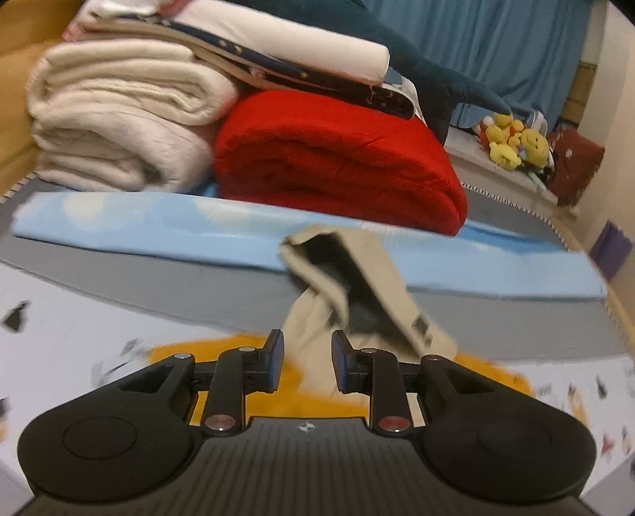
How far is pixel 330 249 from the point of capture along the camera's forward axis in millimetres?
515

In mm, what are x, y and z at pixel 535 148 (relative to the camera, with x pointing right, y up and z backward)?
(1061, 544, -1011)

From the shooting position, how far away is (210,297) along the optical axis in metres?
0.455

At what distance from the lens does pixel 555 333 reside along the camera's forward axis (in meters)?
0.535

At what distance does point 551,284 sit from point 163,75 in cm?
117.7

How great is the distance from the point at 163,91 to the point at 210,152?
0.657 ft

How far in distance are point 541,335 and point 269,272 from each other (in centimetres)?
63.5

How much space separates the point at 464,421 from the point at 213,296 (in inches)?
17.57

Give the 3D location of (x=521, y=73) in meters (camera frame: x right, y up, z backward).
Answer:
(1.373, 1.239, -1.243)

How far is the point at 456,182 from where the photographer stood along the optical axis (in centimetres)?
59.6

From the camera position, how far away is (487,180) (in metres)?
1.086

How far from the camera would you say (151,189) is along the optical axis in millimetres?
559

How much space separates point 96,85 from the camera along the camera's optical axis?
50.6cm

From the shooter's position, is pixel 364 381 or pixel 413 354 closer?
pixel 364 381

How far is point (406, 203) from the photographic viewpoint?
2.029ft

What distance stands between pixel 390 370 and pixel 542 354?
648 millimetres

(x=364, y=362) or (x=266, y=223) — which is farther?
(x=266, y=223)

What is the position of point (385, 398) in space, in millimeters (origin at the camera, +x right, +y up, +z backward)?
(20, -36, -72)

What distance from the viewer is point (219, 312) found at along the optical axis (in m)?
0.437

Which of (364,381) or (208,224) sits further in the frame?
(208,224)

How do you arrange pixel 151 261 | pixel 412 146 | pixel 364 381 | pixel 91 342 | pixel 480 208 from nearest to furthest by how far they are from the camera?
pixel 364 381, pixel 91 342, pixel 151 261, pixel 412 146, pixel 480 208

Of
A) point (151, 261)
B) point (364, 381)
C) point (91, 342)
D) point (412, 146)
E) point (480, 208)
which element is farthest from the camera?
point (480, 208)

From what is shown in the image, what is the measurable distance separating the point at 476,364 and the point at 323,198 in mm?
449
